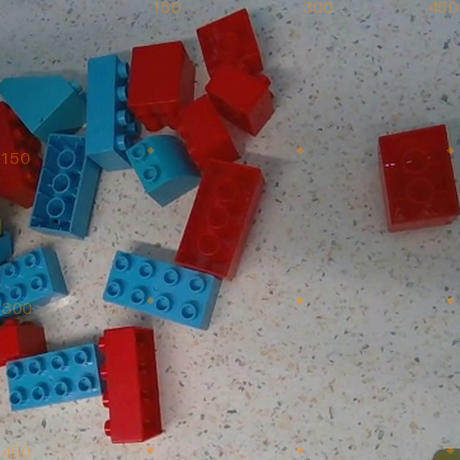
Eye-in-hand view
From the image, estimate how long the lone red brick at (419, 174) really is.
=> About 5.0 cm.
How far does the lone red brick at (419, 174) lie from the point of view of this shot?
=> About 25.1 cm.
